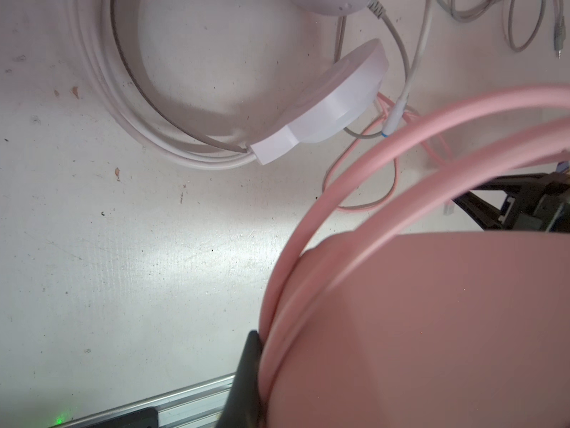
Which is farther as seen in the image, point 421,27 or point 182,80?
point 421,27

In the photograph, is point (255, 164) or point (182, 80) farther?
point (255, 164)

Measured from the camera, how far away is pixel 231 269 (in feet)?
0.876

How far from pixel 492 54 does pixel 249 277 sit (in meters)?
0.453

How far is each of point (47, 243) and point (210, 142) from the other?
0.524ft

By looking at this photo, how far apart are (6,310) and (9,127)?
0.141 m

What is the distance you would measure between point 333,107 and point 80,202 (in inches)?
8.57

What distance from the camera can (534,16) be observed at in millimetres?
392

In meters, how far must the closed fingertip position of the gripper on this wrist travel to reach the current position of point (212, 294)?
0.187

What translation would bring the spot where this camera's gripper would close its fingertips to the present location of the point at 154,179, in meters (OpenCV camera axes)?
(-0.112, -0.079, 0.116)

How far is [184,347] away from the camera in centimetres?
26.4

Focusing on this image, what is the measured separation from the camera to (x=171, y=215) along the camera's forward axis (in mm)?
224

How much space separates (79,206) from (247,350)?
7.92 inches

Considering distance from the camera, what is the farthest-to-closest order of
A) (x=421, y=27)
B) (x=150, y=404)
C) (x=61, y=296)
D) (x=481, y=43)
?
(x=481, y=43) → (x=421, y=27) → (x=150, y=404) → (x=61, y=296)

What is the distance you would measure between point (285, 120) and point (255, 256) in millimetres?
146

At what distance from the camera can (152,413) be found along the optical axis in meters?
0.263

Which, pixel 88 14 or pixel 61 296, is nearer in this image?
pixel 88 14

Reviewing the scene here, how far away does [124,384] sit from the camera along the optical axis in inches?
9.56

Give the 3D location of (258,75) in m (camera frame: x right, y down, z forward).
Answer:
(-0.027, -0.126, 0.230)

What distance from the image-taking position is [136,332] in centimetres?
23.6

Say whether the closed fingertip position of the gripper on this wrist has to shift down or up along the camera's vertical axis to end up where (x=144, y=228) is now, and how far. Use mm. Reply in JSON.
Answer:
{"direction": "up", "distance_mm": 36}

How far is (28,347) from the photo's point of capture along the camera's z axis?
7.70 inches

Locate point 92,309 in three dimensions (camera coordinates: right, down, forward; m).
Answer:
(-0.183, 0.084, 0.212)

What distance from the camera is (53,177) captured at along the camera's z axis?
0.176 metres

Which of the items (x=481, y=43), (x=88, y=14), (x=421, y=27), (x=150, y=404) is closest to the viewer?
(x=88, y=14)

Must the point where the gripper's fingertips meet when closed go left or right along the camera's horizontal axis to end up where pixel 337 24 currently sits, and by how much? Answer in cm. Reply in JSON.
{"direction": "right", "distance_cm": 6.3}

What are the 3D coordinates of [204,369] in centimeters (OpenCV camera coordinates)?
(-9.8, 17.4, 28.3)
